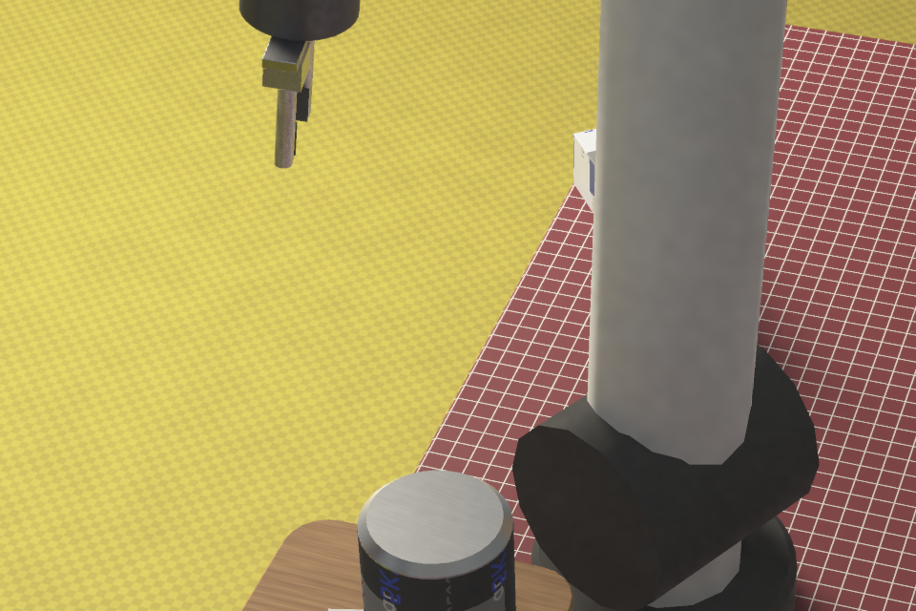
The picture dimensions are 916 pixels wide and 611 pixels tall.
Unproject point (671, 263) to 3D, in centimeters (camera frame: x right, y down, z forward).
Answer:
(9.6, -1.9, 116.9)

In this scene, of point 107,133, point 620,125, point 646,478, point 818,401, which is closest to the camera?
point 620,125

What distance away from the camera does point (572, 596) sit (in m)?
1.229

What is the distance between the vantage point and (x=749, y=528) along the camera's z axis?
50.74 inches

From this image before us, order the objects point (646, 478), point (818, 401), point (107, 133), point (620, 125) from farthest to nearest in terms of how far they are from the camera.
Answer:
point (107, 133) → point (818, 401) → point (646, 478) → point (620, 125)

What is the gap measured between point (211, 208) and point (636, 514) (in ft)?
6.812

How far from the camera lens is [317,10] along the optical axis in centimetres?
135.3

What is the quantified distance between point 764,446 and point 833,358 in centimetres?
25.3

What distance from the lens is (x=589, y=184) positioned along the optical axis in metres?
1.627

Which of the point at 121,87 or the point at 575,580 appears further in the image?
the point at 121,87

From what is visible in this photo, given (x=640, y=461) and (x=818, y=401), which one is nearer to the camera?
(x=640, y=461)

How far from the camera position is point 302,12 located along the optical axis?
135.2cm

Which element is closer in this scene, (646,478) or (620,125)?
(620,125)

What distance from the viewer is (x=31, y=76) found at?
138.43 inches

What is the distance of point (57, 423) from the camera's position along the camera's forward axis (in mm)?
2945

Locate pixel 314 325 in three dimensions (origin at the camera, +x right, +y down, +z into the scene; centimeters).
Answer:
(-16.9, 2.3, 307.0)

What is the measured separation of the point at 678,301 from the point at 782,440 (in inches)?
5.17

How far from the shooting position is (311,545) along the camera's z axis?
1.262 m

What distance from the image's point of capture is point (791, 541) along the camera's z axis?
1.347 meters

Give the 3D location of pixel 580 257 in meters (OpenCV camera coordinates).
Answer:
(0.075, -0.030, 1.598)

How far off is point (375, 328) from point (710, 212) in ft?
6.307

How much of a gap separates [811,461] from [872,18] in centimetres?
234.5

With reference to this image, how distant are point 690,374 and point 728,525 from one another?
0.315ft
